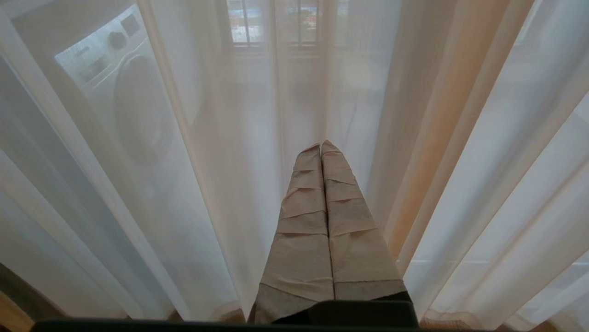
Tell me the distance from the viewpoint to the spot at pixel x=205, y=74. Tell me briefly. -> Approximately 21.5 inches.
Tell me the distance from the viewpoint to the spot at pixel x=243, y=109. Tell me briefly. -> Approximately 23.1 inches.
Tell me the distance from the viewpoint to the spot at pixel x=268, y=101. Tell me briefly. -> Approximately 22.9 inches.
